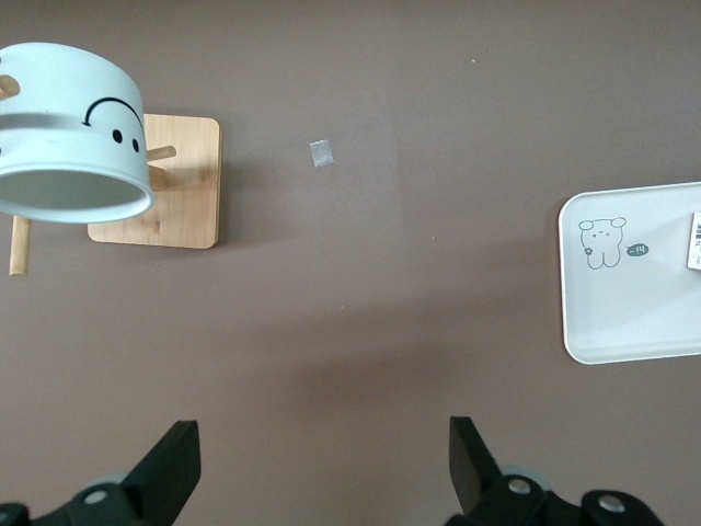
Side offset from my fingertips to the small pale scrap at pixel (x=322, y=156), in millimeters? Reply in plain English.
The arm's lateral step to align the jaws with the small pale scrap at pixel (x=322, y=156) is 29 millimeters left.
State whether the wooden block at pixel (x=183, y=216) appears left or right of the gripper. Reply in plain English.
Relative to my fingers, the wooden block at pixel (x=183, y=216) is on my left.
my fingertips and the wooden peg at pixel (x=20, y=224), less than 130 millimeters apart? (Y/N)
N
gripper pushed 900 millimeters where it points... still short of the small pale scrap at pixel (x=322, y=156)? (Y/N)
N
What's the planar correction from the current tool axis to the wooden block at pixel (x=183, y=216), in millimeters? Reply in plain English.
The sideways and vertical offset from the gripper's axis to the wooden block at pixel (x=183, y=216) is 201 millimeters left and 94 millimeters up.
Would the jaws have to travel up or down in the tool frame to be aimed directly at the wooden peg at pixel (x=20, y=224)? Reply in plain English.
In the gripper's own frame, the vertical direction toward the wooden peg at pixel (x=20, y=224) is up.
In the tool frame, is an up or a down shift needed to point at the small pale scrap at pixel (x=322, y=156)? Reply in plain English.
To aim directly at the small pale scrap at pixel (x=322, y=156), the end effector must shift, in its own frame, up.
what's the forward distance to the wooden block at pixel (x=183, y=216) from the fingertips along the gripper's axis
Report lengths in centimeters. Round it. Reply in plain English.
The approach depth from the fingertips to the wooden block at pixel (x=183, y=216) is about 37 centimeters.
